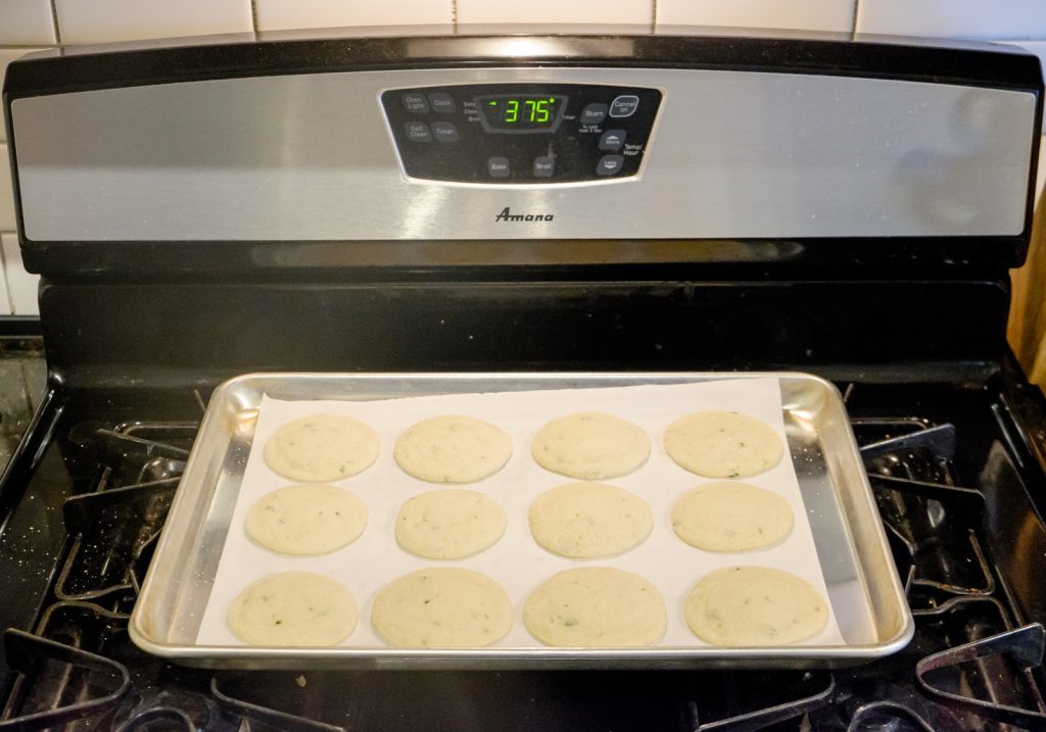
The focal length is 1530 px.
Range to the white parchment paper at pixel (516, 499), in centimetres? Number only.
104.3

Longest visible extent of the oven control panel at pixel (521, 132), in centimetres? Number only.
17.2

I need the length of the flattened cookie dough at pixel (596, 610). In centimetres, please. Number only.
8.8

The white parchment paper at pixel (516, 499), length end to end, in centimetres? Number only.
38.7

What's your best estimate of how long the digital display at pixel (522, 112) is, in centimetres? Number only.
5.5

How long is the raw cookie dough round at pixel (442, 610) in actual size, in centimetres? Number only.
8.7

